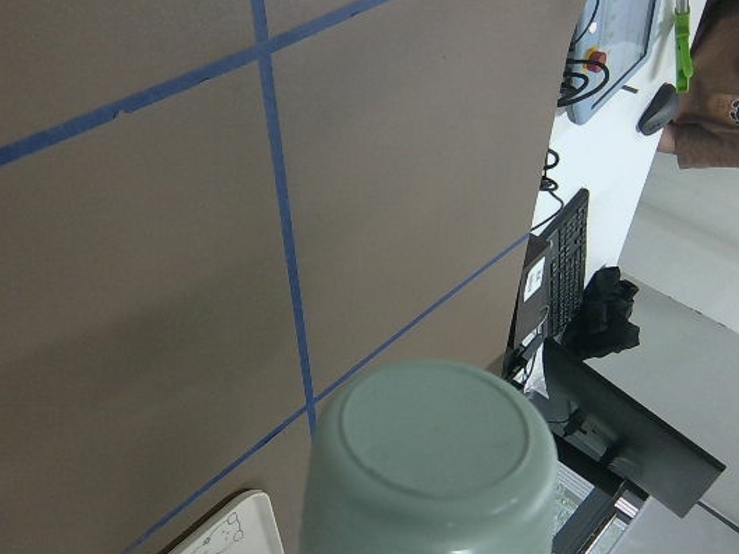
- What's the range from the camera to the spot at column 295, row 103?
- 45.8 cm
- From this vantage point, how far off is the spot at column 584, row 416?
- 119.9 cm
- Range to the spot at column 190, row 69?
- 38.4 cm
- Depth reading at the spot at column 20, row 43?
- 31.0 cm
